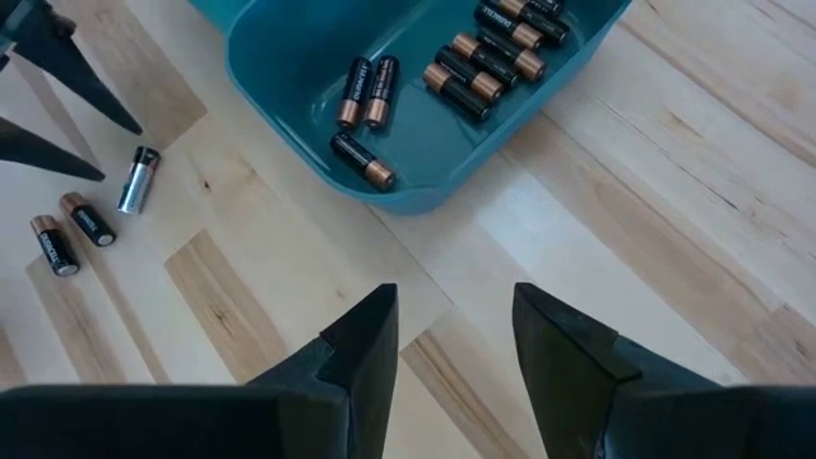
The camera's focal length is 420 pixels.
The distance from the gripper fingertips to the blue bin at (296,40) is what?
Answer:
Approximately 208 mm
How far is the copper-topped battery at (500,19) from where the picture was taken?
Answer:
Approximately 262 mm
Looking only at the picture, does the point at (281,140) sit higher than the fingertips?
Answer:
Yes
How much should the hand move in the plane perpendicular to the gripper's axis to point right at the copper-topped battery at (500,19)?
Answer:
Right: 44 mm, up: 92 mm
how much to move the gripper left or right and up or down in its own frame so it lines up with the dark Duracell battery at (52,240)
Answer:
Left: 266 mm, down: 50 mm
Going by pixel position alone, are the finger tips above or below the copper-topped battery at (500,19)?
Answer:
Below
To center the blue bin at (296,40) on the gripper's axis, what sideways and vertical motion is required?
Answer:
Left: 81 mm, up: 78 mm
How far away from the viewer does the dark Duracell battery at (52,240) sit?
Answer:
Approximately 289 mm
